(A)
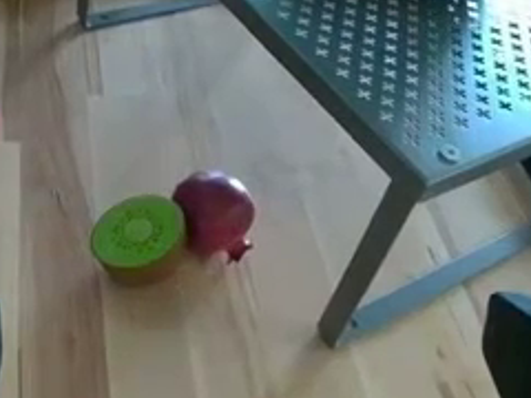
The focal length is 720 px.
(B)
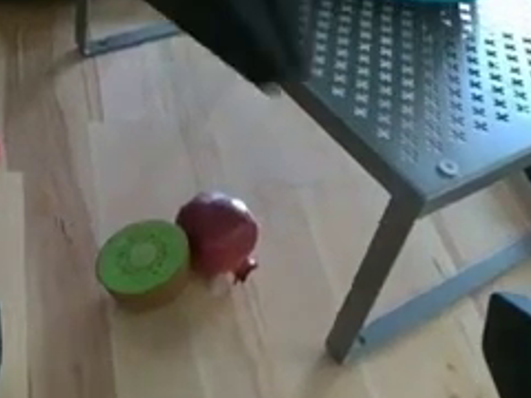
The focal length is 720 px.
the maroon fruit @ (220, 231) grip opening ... 4 cm
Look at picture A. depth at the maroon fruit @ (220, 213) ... 39 cm
